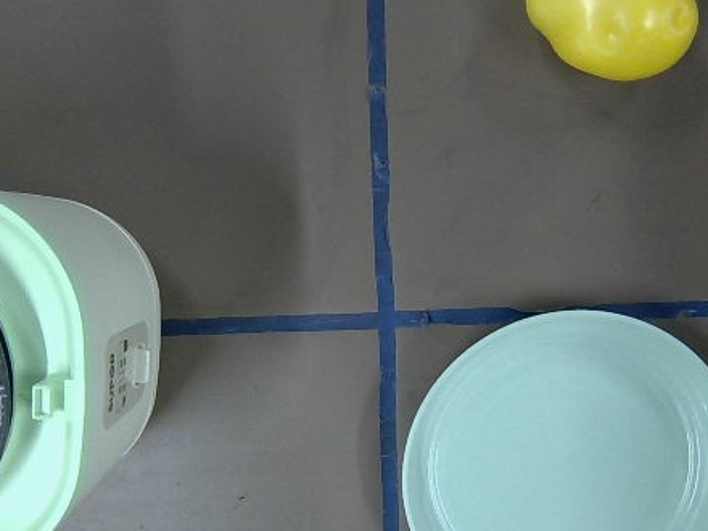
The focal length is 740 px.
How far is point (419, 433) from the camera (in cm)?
44.0
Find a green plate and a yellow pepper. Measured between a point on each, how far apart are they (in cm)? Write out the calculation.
Green plate: pixel (573, 472), depth ≈ 45.7 cm
Yellow pepper: pixel (610, 18), depth ≈ 37.6 cm
Offset across the image ≈ 24.3 cm
Depth offset = 45.7 - 37.6 = 8.1 cm
Total distance = √(offset across the image² + depth offset²) = √(24.3² + 8.1²) = 25.6 cm
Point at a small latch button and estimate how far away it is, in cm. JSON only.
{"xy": [142, 366], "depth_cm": 38.4}
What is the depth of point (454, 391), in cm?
43.9
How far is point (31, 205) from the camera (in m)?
0.32
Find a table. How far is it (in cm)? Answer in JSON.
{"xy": [242, 110], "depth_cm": 43.0}
